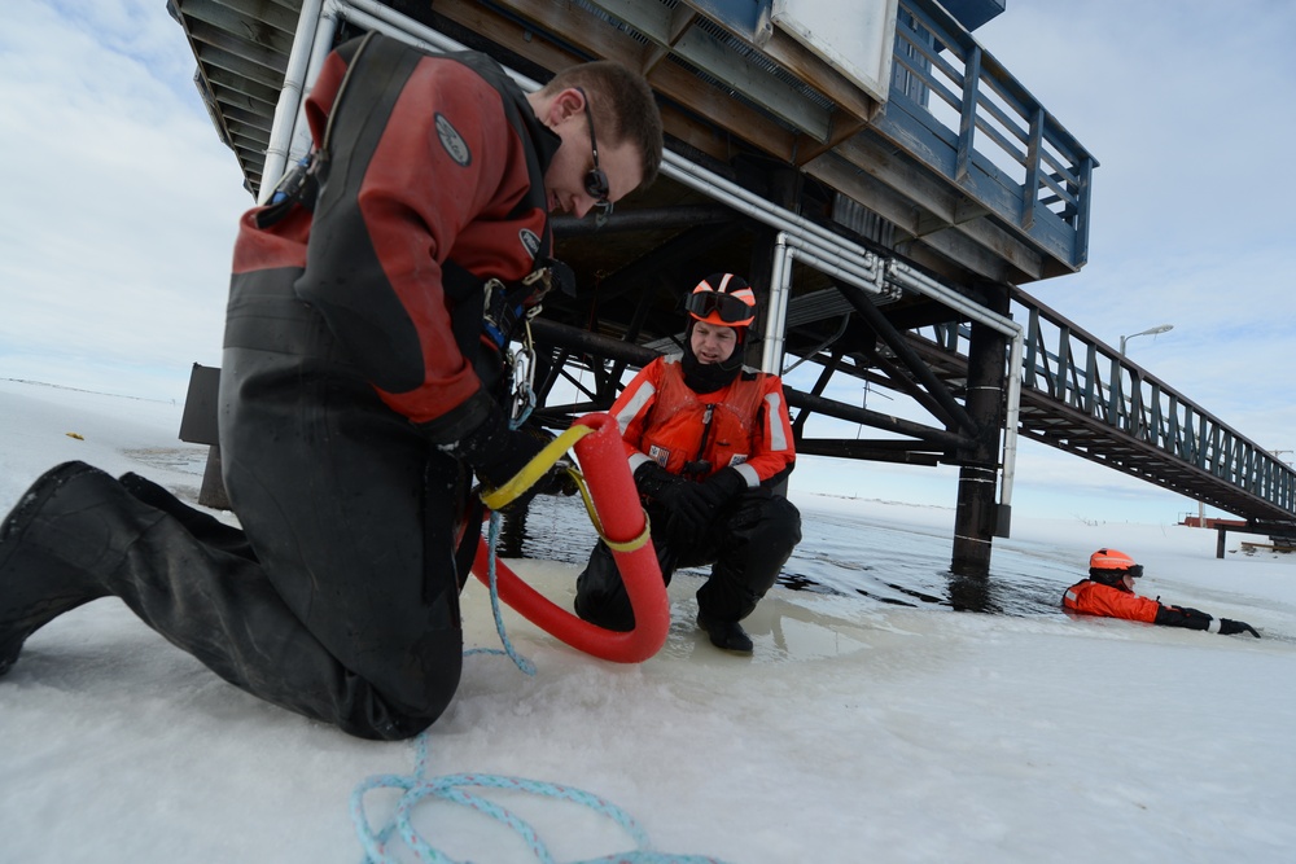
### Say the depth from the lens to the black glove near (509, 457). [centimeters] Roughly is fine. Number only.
133

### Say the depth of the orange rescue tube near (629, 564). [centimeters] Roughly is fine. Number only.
165

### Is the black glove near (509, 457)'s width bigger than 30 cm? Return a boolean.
false

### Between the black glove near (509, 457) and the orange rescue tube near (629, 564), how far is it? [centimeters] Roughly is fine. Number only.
46

